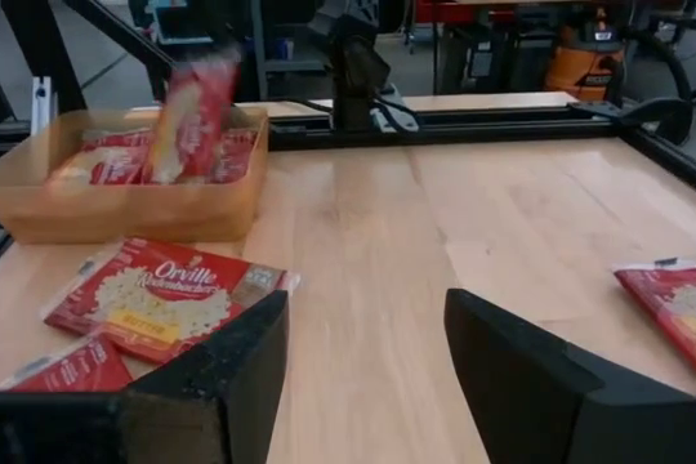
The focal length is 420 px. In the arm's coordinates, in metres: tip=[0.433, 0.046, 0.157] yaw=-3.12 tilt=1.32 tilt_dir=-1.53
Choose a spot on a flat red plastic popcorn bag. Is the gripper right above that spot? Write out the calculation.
Flat red plastic popcorn bag: pixel (190, 119)
Going straight down, the gripper lands: below the picture
Gap right in the picture ≈ -0.150 m
Gap up in the picture ≈ 0.318 m
Picture right, in the arm's axes = (cos(yaw), sin(yaw)) = (cos(-3.12), sin(-3.12)) = (-1.000, -0.022)
Picture up, in the arm's axes = (-sin(yaw), cos(yaw)) = (0.022, -1.000)
Move = gap right × picture right + gap up × picture up = -0.150 × (-1.000, -0.022) + 0.318 × (0.022, -1.000) = (0.157, -0.315) m
Goal = tip + move = (0.433, 0.046) + (0.157, -0.315) = (0.590, -0.269) m
Length of the move = √(0.157² + (-0.315)²) = 0.352 m
Lined up (within 0.02 m)? 0.352 ≥ 0.02, so no
